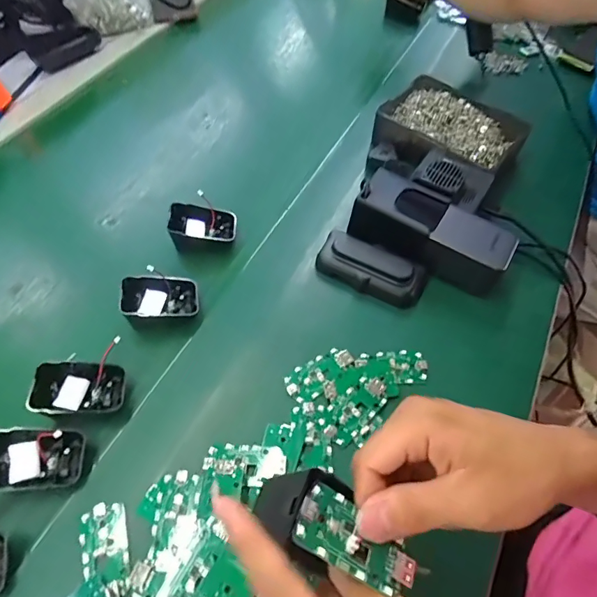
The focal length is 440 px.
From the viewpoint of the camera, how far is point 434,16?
0.776 m

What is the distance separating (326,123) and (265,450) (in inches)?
29.94

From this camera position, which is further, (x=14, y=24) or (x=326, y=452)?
(x=14, y=24)

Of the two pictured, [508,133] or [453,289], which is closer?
[453,289]

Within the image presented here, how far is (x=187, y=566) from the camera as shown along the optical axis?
0.953 ft

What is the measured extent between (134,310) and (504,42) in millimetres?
740

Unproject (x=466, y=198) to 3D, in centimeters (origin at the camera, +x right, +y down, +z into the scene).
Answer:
(17.2, -10.3, 45.5)

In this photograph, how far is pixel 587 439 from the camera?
246 mm

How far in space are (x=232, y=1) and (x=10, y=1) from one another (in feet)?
1.288

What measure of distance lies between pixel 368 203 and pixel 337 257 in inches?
2.39

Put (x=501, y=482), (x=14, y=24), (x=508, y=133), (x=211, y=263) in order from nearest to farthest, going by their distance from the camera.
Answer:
1. (x=501, y=482)
2. (x=211, y=263)
3. (x=508, y=133)
4. (x=14, y=24)

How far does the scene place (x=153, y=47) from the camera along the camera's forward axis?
2.537 ft

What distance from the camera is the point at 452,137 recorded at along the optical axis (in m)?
0.544

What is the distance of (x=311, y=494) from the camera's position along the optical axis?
0.225 m

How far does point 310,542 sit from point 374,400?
0.580 ft

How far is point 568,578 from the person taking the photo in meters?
0.376

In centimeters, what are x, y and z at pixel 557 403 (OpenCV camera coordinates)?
(32.8, 13.3, 56.1)

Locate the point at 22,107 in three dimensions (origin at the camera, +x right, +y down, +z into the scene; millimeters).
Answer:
(-425, -295, 682)

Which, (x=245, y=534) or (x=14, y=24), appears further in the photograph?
(x=14, y=24)

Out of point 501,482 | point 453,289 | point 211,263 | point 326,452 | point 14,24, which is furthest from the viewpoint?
point 14,24

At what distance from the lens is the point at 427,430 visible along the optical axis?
229 mm

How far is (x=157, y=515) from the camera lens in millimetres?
321

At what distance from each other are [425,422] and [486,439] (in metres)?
0.031
